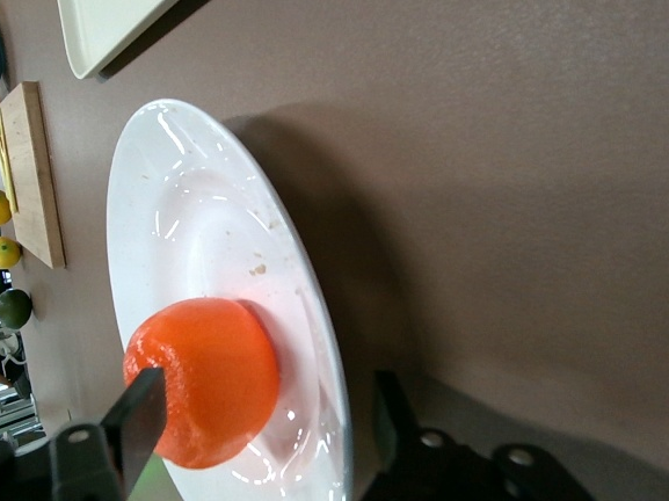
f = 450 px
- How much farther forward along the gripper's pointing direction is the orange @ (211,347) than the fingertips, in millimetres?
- 30 mm
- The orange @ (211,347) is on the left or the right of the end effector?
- Left
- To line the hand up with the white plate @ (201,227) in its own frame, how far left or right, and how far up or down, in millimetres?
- 44 mm left, then 48 mm up
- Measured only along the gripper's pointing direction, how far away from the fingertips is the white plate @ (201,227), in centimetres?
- 9.2 cm
